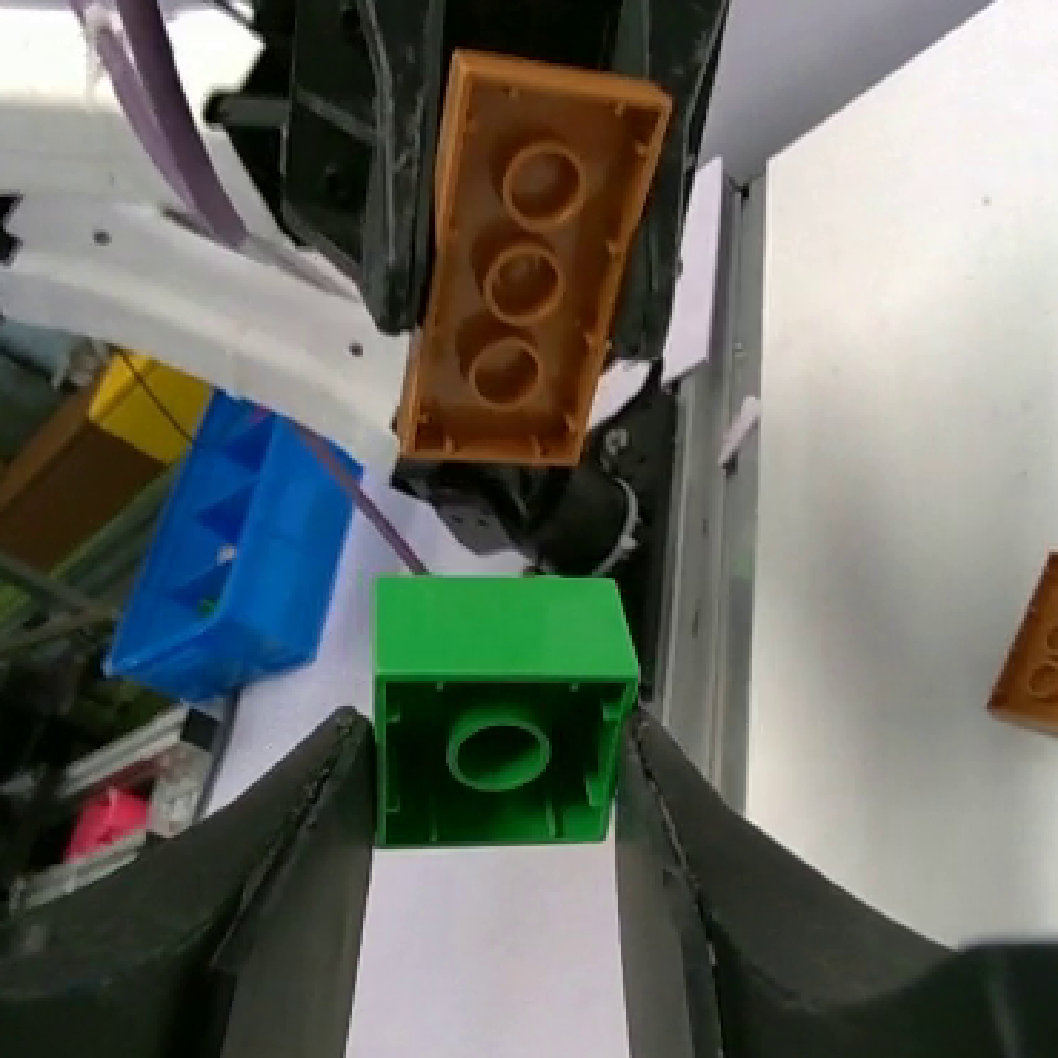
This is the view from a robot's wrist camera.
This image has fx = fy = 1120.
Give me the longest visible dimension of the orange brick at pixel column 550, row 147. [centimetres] Maybe 6.5cm.
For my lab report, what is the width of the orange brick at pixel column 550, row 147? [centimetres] The orange brick at pixel column 550, row 147: about 2.9cm.
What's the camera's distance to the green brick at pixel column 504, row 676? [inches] 5.4in or so.
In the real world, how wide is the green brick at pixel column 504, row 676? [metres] Best guess: 0.032m.
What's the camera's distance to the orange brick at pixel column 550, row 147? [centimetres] 16.1cm.
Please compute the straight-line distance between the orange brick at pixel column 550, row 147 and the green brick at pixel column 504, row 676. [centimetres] Approximately 7.9cm.
